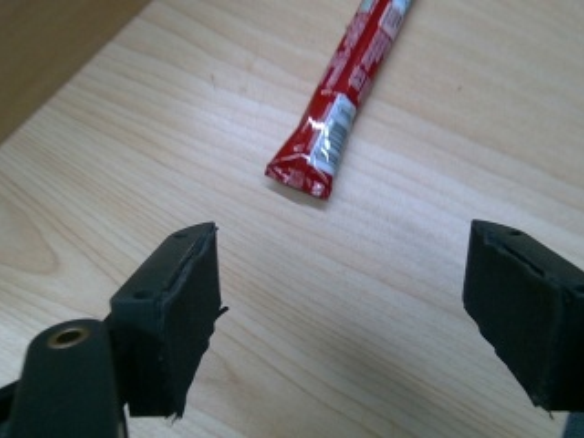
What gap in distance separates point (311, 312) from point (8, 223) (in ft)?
0.403

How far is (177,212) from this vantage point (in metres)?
0.160

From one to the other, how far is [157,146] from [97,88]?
4.4 cm

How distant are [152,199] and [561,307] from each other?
142 mm

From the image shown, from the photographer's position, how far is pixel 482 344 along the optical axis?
13.8 cm

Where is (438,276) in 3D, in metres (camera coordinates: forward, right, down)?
(0.148, 0.056, 0.022)

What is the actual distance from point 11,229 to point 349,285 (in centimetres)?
13.2

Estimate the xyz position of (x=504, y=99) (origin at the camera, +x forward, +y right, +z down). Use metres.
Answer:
(0.176, 0.097, -0.055)

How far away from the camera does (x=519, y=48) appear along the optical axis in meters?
0.186

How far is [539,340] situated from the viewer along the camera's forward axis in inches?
2.71

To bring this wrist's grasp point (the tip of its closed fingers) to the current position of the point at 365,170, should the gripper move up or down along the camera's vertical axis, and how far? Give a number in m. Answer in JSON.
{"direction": "up", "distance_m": 0.027}

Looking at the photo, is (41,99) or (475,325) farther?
(41,99)

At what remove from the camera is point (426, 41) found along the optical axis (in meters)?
0.189

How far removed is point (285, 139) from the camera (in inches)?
6.71

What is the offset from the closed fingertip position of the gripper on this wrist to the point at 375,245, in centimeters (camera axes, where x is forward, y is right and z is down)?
(4.1, 1.8, 0.4)

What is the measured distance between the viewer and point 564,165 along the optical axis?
0.163 metres

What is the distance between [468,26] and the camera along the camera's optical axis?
192mm

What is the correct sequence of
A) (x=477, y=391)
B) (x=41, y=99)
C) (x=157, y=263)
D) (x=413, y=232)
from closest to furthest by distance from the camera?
(x=157, y=263) → (x=477, y=391) → (x=413, y=232) → (x=41, y=99)

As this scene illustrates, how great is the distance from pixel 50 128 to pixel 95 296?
80 millimetres

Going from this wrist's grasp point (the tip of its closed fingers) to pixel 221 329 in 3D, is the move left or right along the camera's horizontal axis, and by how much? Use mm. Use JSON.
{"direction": "left", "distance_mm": 39}

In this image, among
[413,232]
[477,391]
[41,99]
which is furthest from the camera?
[41,99]

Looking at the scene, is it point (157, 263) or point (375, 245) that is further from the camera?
point (375, 245)

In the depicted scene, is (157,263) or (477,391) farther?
(477,391)

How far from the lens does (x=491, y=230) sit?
0.088 m

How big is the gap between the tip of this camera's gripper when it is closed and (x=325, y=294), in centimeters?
4.1

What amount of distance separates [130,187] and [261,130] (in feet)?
0.194

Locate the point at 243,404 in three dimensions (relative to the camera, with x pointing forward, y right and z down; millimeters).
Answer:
(133, -16, 62)
